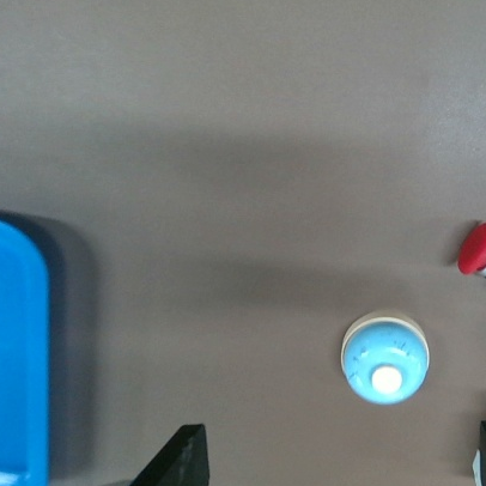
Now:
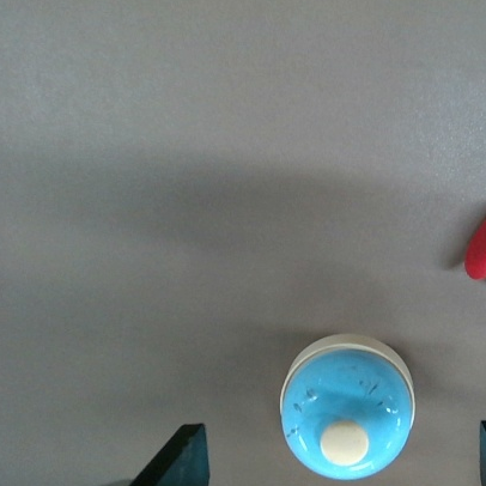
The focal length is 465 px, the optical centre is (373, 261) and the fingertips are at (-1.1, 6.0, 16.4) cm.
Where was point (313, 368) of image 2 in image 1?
[363, 334]
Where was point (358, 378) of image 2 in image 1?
[393, 339]
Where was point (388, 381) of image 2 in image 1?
[412, 340]
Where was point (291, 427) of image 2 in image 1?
[352, 372]
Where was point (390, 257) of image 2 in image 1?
[408, 260]
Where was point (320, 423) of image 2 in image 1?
[371, 368]
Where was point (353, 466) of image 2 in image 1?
[393, 393]
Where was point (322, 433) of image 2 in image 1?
[372, 374]
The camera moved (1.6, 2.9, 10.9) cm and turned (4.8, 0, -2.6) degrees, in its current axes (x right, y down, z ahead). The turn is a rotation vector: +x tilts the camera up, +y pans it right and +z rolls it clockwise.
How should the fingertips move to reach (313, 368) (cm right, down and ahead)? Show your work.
Same point in image 1: (363, 334)
Lens distortion: small
Without the rotation = (363, 334) rotated by (-4.8, 0, 2.6) degrees = (359, 374)
Parallax in x = 359 − 313 = 46 px
Pixels from centre = 359 − 373 = -14 px
Depth = (focal length × move right − pixels from centre × move ahead) ÷ parallax = (465 × 1.6 − (-14) × 10.9) ÷ 46 = (744 − (-152.6)) ÷ 46 = 896.6 ÷ 46 = 19.5 cm
Right of the camera = (x − centre x) × depth ÷ focal length = (313 − 373) × 19.5 ÷ 465 = -2.5 cm
Down from the camera = (y − centre y) × depth ÷ focal length = (368 − 261) × 19.5 ÷ 465 = 4.5 cm
From the fingertips = (right, down, depth) − fingertips = (-2.5, 4.5, 19.5) − (-1.1, 6.0, 16.4) = (-1.4, -1.5, 3.1) cm
Would the fingertips close on that exact spot? no
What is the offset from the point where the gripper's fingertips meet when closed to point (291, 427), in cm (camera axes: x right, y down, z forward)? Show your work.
Same point in image 1: (352, 372)
Lens distortion: small
Without the rotation = (352, 372) rotated by (-4.8, 0, 2.6) degrees = (345, 413)
Parallax in x = 345 − 291 = 54 px
Pixels from centre = 345 − 373 = -28 px
Depth = (focal length × move right − pixels from centre × move ahead) ÷ parallax = (465 × 1.6 − (-28) × 10.9) ÷ 54 = (744 − (-305.2)) ÷ 54 = 1049.2 ÷ 54 = 19.4 cm
Right of the camera = (x − centre x) × depth ÷ focal length = (291 − 373) × 19.4 ÷ 465 = -3.4 cm
Down from the camera = (y − centre y) × depth ÷ focal length = (427 − 261) × 19.4 ÷ 465 = 6.9 cm
From the fingertips = (right, down, depth) − fingertips = (-3.4, 6.9, 19.4) − (-1.1, 6.0, 16.4) = (-2.3, 0.9, 3.0) cm
Would the fingertips close on that exact spot? no
